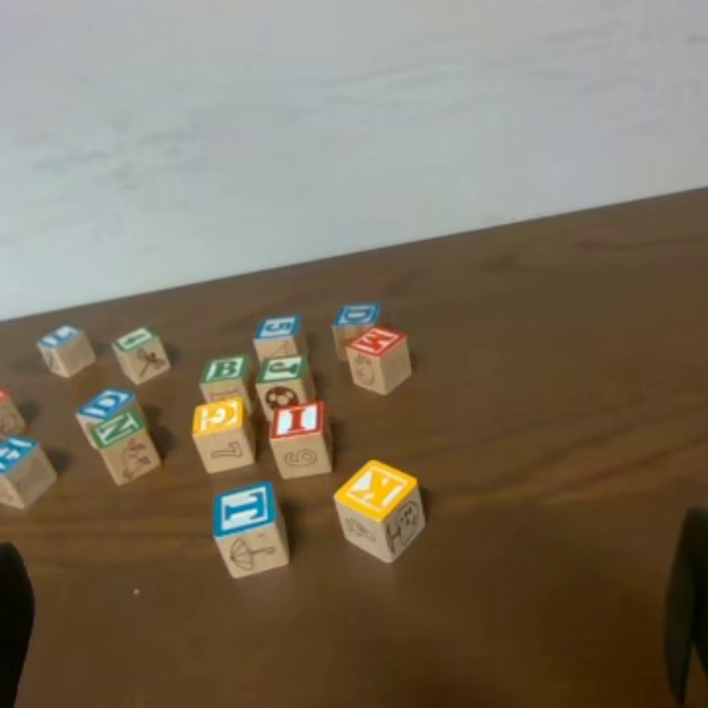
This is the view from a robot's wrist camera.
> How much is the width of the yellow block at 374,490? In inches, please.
1.1 inches
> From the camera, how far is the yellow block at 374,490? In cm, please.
30.3 centimeters
